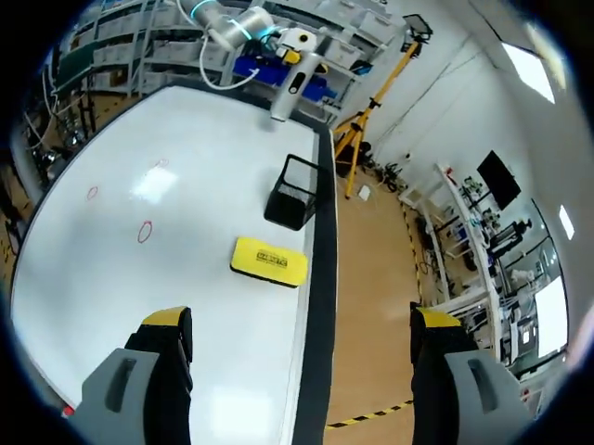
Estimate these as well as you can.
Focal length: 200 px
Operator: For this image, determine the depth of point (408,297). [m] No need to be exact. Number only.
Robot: 1.5
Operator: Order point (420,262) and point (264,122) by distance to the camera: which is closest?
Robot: point (264,122)
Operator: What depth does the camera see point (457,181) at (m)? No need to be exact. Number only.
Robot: 2.5
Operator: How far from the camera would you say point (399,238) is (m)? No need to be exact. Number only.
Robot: 1.9
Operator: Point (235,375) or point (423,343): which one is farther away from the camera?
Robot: point (235,375)
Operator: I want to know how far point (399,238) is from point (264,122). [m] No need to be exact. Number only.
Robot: 1.8
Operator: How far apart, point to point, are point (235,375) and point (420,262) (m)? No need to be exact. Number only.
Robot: 2.2
